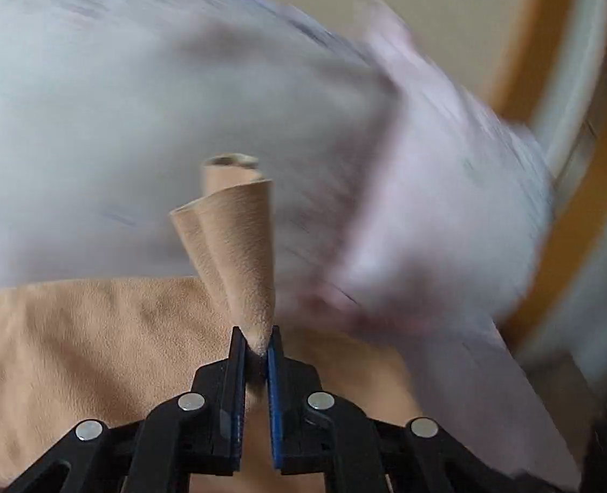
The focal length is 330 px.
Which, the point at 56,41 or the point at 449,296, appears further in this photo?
the point at 449,296

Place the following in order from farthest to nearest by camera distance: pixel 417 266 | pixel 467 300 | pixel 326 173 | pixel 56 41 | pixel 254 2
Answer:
pixel 467 300
pixel 417 266
pixel 326 173
pixel 254 2
pixel 56 41

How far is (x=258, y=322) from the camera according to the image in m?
0.106

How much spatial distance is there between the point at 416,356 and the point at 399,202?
0.714 feet

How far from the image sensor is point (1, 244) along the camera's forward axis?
0.200m

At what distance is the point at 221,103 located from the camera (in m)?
0.238

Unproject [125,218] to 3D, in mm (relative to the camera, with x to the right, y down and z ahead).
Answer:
(-139, -23, 234)

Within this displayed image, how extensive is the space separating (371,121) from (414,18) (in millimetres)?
229

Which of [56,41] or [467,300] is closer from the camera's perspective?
[56,41]

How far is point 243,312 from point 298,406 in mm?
39

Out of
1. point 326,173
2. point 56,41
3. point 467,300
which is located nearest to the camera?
point 56,41

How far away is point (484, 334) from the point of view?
1.913ft

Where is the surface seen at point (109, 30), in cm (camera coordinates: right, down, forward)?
(-14.1, -17.0, 18.3)

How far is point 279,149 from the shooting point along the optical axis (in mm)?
278

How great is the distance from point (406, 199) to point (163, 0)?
0.342 m

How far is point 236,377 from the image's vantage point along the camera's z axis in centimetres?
8.4

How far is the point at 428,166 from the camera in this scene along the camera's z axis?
389 millimetres

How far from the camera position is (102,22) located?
0.180 m

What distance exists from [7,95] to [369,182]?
0.363 metres

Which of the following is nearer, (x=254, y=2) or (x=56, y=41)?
(x=56, y=41)

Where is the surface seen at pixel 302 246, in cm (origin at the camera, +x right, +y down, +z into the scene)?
(0.0, 0.0, 34.5)

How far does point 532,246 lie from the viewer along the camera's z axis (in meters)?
0.488

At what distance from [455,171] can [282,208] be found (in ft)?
0.800
